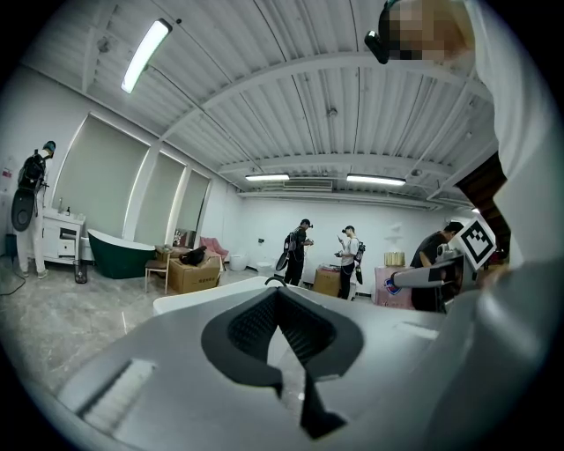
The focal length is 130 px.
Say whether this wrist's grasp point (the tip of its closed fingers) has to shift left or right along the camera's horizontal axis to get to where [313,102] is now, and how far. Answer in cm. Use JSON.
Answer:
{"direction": "right", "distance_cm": 43.9}

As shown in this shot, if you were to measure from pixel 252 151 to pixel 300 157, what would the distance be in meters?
1.125

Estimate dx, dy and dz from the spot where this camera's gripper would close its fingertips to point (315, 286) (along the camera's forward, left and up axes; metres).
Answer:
(2.825, -0.834, -1.458)

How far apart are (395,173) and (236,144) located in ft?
11.618

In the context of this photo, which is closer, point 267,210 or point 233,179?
point 233,179

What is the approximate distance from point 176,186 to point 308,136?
10.790ft

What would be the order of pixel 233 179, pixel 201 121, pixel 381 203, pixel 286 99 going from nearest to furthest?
1. pixel 286 99
2. pixel 201 121
3. pixel 381 203
4. pixel 233 179

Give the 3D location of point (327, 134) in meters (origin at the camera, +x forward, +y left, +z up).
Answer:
(1.917, -0.784, 1.498)

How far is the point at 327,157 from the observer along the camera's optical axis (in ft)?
8.010

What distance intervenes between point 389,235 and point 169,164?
245.62 inches

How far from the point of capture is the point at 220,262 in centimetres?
247.8

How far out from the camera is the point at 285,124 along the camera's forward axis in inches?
75.52

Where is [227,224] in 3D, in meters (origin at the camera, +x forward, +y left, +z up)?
(4.539, 1.876, -0.026)

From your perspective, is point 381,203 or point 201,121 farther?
point 381,203

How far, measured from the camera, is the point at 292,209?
14.523 ft

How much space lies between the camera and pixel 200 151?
2.901 m

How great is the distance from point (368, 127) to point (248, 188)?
4293mm

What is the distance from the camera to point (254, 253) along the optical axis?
4.613m

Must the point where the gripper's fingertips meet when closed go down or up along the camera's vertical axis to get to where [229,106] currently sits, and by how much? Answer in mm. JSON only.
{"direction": "up", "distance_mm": 1890}

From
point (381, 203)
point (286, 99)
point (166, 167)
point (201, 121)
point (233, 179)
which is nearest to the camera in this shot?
point (286, 99)

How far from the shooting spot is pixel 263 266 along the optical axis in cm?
359.8

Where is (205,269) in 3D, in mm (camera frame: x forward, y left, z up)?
(2135, 1343, -839)

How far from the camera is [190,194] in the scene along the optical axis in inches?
128.13

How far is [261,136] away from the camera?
7.541 feet

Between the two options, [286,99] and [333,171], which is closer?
[286,99]

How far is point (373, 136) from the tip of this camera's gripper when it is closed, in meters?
2.671

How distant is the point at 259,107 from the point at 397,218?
443.8cm
